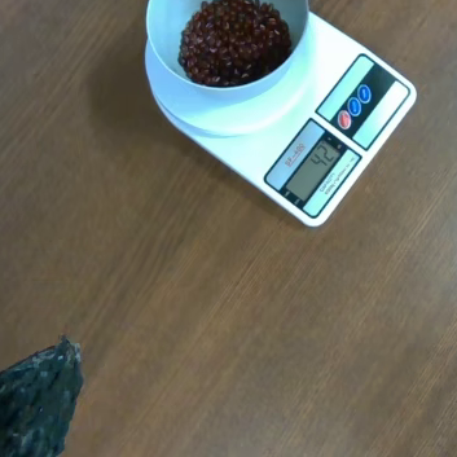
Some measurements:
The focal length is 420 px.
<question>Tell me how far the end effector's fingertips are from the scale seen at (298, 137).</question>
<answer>Estimated at 28.1 centimeters.</answer>
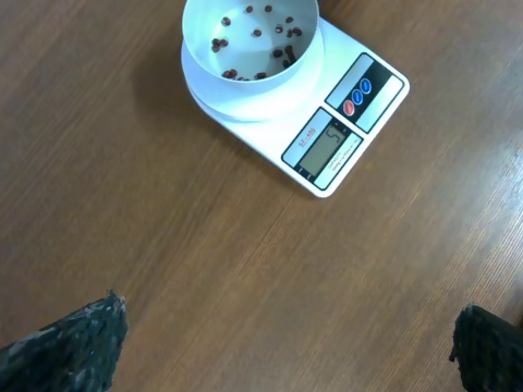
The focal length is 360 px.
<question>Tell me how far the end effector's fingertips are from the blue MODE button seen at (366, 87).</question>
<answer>Estimated at 31.0 centimeters.</answer>
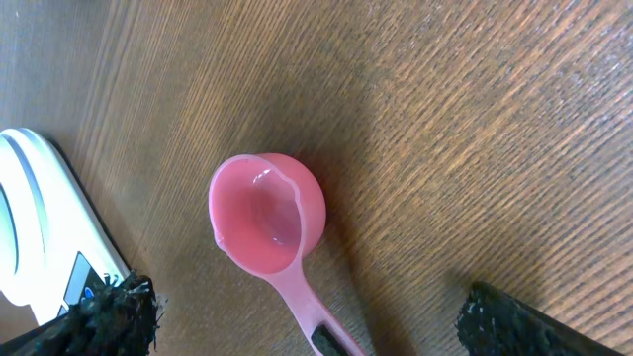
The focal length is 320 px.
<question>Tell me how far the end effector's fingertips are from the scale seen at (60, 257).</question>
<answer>Estimated at 23.4 centimeters.</answer>
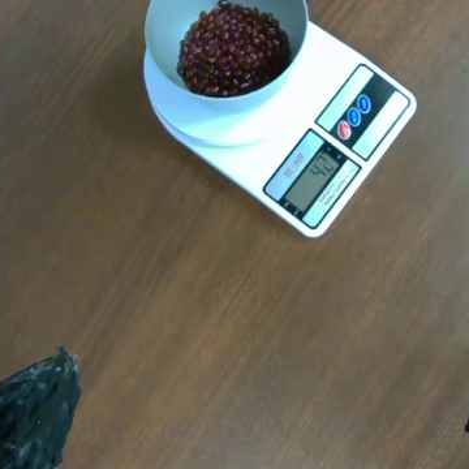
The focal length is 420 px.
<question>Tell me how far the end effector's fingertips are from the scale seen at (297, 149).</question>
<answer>Estimated at 28.1 centimeters.</answer>
